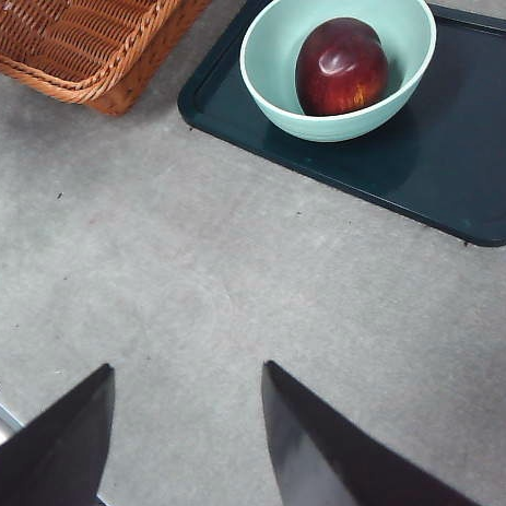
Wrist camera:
Which way should I slide the crop box to centre the tray @ (445, 164), left or right? Format: JSON
Answer: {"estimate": "right"}
If a hook dragged the teal bowl @ (403, 22) horizontally until it lined up with the picture's centre, would it move left or right? Format: JSON
Answer: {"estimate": "left"}
With x growing to the right, is centre_x minus the wicker basket @ (93, 54)'s x greater than zero? Format: JSON
Answer: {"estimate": "yes"}
